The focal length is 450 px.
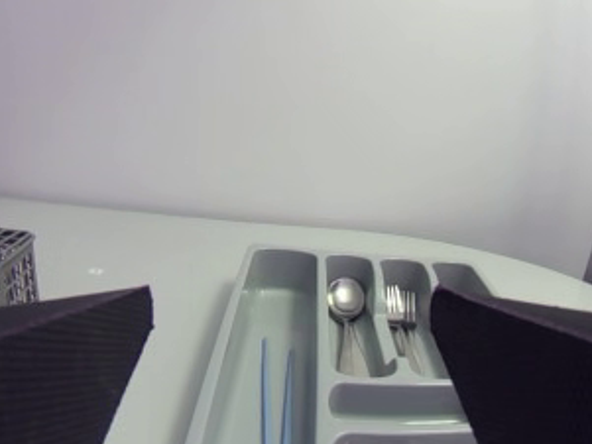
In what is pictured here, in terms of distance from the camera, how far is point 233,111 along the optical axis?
0.76 m

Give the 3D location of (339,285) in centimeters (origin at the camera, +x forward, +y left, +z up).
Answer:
(52.2, -5.1, -7.6)

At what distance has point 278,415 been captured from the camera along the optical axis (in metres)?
0.34

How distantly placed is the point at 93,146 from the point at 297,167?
389mm

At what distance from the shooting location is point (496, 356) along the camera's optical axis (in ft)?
0.25

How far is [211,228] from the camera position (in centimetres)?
75.0

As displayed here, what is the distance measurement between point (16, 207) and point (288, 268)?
568mm

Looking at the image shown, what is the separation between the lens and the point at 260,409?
13.63 inches

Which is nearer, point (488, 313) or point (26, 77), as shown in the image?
point (488, 313)

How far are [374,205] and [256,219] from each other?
0.22 metres

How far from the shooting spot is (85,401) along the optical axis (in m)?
0.07

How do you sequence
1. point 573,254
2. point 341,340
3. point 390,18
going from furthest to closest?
point 573,254
point 390,18
point 341,340

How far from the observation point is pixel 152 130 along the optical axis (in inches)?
30.28

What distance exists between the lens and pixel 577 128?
782 millimetres

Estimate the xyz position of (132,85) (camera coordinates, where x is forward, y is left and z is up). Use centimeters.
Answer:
(74.1, 29.5, 24.2)

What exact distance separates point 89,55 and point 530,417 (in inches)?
33.40

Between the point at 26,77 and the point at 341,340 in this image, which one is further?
the point at 26,77

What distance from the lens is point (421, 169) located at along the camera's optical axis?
805 millimetres

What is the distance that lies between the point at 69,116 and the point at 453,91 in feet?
2.36

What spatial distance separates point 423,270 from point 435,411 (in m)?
0.22

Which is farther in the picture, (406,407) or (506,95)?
(506,95)

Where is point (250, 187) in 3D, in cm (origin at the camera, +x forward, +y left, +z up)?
(80.9, 8.2, 6.2)

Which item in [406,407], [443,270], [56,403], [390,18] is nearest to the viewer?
[56,403]
